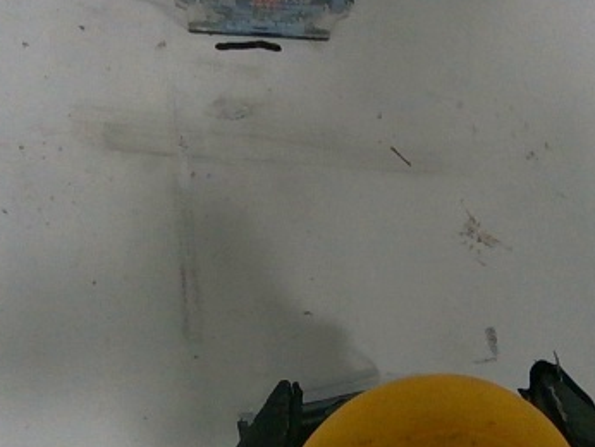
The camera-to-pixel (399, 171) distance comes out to 0.156 m.
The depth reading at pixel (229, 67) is 0.155 m.
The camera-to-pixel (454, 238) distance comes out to 0.155 m.
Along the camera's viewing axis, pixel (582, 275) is 0.158 m out.
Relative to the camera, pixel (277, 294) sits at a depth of 0.148 m.
